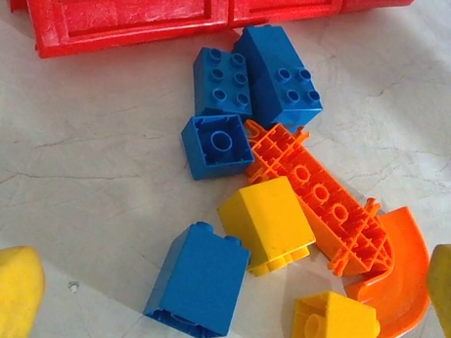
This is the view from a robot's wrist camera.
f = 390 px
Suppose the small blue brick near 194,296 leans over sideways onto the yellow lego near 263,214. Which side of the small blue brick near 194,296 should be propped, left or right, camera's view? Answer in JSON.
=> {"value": "right"}
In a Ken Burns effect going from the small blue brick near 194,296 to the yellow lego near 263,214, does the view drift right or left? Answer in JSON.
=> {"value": "right"}
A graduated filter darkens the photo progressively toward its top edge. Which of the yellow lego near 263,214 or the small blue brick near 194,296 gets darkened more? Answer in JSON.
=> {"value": "the yellow lego"}
